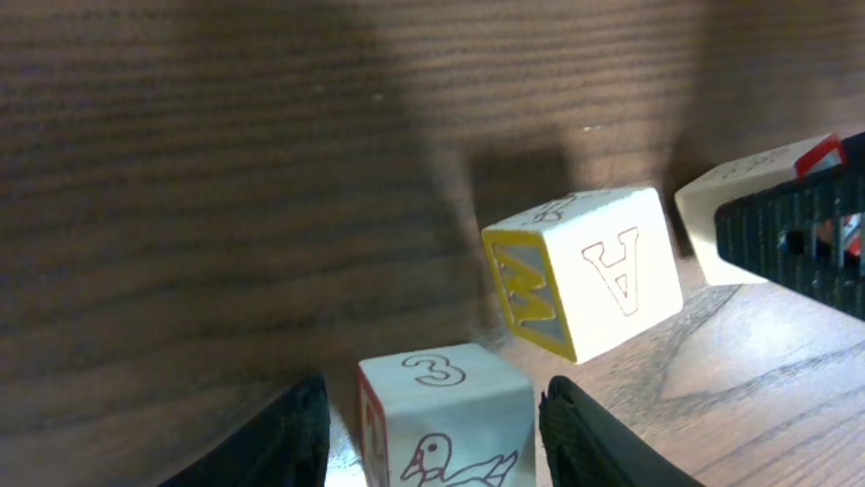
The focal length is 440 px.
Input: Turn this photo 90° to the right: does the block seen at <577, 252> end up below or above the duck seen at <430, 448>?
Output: Below
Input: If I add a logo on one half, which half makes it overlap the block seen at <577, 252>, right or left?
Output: Right
